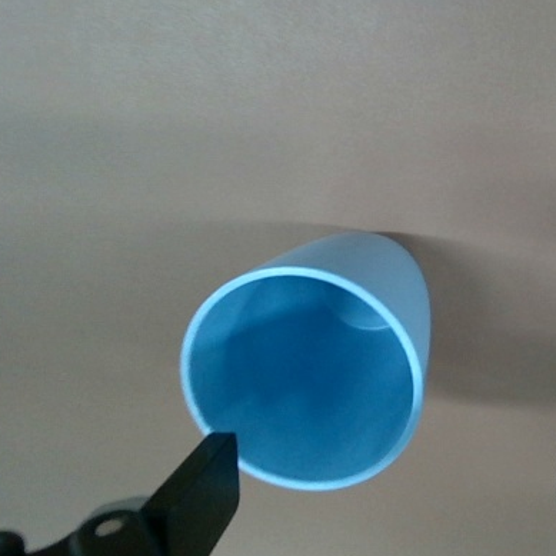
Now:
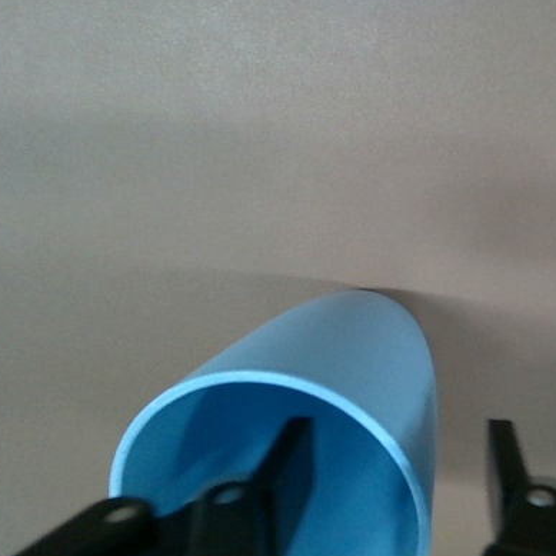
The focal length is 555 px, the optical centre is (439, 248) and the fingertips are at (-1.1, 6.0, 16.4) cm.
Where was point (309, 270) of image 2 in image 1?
[325, 217]
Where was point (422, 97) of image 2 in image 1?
[418, 69]
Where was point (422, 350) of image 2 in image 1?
[422, 282]
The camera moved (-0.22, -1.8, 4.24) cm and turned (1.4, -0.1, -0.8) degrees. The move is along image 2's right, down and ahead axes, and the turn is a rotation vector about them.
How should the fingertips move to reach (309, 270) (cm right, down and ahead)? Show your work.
Match in image 1: (325, 217)
Lens distortion: small
Without the rotation = (325, 217) rotated by (-1.4, 0.1, 0.8) degrees = (326, 229)
Shift in y = 229 - 270 = -41 px
Pixels from centre = 229 - 248 = -19 px
Depth = (focal length * move down - pixels from centre * move ahead) / shift = (555 * (-1.8) - (-19) * 4.24) / (-41) = (-999 - (-80.56)) / (-41) = -918.44 / (-41) = 22.4 cm
Right of the camera = (x - centre x) * depth / focal length = (309 - 439) * 22.4 / 555 = -5.2 cm
Down from the camera = (y - centre y) * depth / focal length = (270 - 248) * 22.4 / 555 = 0.9 cm
From the fingertips = (right, down, depth) - fingertips = (-5.2, 0.9, 22.4) - (-1.1, 6.0, 16.4) = (-4.1, -5.1, 6.0) cm
Would closing now pinch that exact spot? no
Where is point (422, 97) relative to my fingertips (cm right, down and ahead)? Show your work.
Match in image 1: (418, 69)
Lens distortion: small, but the point shifts too little to triangulate reliably
Estimated depth: about 20.7 cm
Right of the camera = (x - centre x) * depth / focal length = (422 - 439) * 20.7 / 555 = -0.6 cm
Down from the camera = (y - centre y) * depth / focal length = (97 - 248) * 20.7 / 555 = -5.6 cm
From the fingertips = (right, down, depth) - fingertips = (-0.6, -5.6, 20.7) - (-1.1, 6.0, 16.4) = (0.5, -11.6, 4.3) cm
Would closing now pinch that exact spot? no
